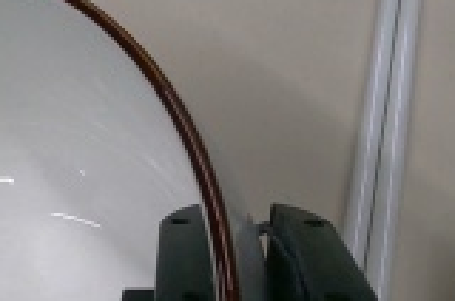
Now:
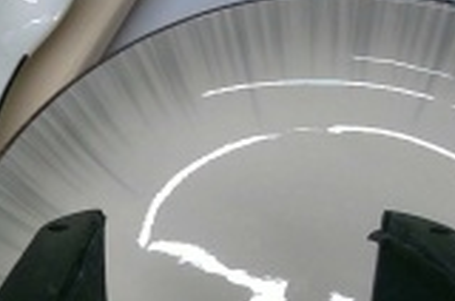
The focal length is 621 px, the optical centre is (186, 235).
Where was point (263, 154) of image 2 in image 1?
out of view
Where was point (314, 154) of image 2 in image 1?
out of view
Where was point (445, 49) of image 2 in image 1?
out of view
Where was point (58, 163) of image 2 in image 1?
out of view
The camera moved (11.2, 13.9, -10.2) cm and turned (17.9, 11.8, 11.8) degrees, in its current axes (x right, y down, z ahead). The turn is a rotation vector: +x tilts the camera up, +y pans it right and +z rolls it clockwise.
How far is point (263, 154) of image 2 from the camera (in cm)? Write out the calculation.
Match in image 1: out of view, so can't triangulate
Depth by eye ≈ 18.0 cm
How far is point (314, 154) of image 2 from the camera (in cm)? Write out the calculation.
Match in image 1: out of view, so can't triangulate
Depth by eye ≈ 17.7 cm
